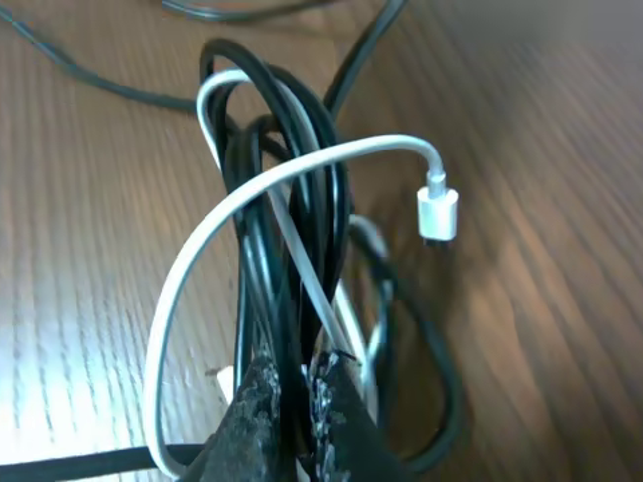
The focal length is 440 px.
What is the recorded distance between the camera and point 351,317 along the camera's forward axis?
164 mm

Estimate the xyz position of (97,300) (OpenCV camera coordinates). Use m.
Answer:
(-0.089, 0.024, 0.165)

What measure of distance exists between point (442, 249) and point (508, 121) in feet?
0.259

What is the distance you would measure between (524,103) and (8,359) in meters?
0.252

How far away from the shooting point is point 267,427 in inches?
2.58

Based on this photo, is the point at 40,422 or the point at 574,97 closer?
the point at 40,422

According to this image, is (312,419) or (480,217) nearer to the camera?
(312,419)

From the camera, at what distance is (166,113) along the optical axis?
0.675 ft

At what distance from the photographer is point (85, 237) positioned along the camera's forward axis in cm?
17.6

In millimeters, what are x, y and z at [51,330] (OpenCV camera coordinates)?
(-104, 34, 159)

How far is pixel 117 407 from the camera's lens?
0.489 ft

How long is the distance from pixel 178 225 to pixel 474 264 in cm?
12.3

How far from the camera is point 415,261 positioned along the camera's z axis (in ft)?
0.591

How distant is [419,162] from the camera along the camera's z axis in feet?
0.660

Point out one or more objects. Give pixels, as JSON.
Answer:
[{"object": "white cable", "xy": [184, 261]}, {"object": "black cable", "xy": [257, 268]}]

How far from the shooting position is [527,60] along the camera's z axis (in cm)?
23.3

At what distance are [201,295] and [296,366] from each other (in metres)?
0.094
